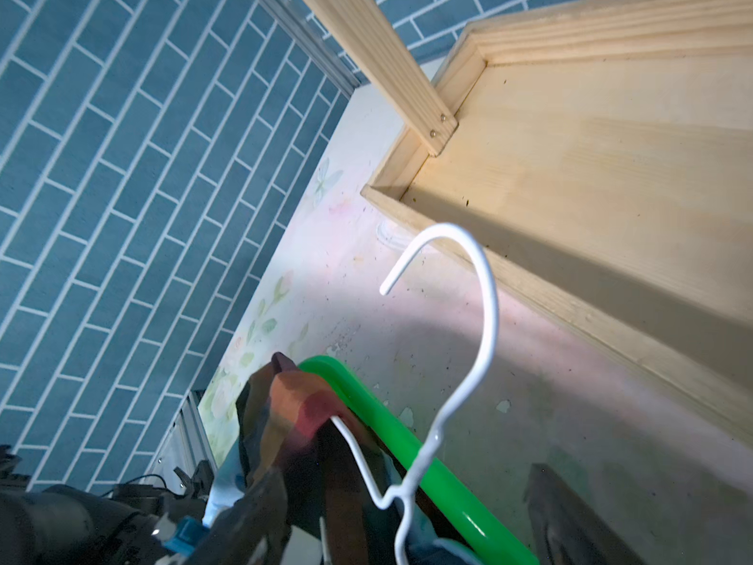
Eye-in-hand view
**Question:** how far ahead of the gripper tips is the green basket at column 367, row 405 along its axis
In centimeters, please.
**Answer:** approximately 10.4 centimetres

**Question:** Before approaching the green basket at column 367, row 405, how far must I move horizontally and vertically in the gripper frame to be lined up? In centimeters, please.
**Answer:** left by 2.3 centimetres / down by 7.5 centimetres

